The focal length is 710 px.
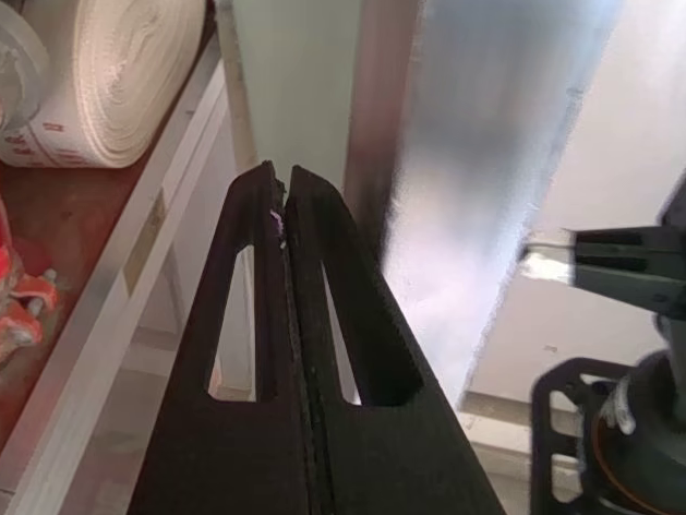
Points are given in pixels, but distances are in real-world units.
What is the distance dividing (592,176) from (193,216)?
0.524 m

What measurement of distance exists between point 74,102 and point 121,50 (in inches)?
3.22

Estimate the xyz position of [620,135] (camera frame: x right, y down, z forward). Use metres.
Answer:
(0.318, -0.145, 0.894)

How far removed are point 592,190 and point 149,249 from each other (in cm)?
61.5

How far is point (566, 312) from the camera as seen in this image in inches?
46.21

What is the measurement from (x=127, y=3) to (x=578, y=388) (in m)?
0.458

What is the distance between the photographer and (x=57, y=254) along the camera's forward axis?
524 mm

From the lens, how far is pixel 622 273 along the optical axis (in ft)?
1.208

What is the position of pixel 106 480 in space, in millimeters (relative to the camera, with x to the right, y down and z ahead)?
(-201, 190, 589)

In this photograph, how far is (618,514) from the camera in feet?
1.648

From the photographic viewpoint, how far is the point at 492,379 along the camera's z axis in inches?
53.14

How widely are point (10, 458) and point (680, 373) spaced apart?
0.384 metres

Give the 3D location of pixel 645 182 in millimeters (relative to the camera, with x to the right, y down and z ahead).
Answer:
(365, -94, 948)

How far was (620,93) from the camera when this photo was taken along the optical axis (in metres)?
0.848

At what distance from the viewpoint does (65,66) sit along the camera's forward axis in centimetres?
47.7

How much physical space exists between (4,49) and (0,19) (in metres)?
0.018

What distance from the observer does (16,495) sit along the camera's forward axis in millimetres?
417

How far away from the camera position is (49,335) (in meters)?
0.482
